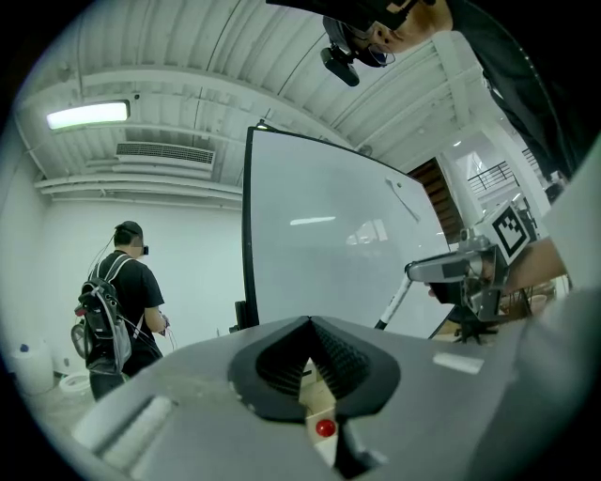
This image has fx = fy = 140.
How much further away from here is the spot at 395,135 than the spot at 344,348, in metres? 1.43 m.
Need depth of the spot at 292,162 from the camera. [metres] 0.42 m.
How far is the spot at 199,172 located from the spot at 211,259, in metres? 1.25 m.
camera to the spot at 279,283 longer than camera to the spot at 199,172? (yes/no) No.
How far does the spot at 211,259 lie from the point of view of this shot, in metres? 1.93 m.
